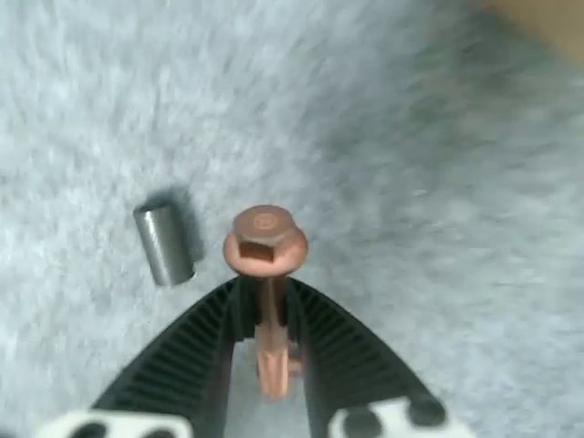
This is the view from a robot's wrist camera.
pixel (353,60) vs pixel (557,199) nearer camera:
pixel (353,60)
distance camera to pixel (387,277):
199 mm
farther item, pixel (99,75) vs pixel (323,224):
pixel (323,224)
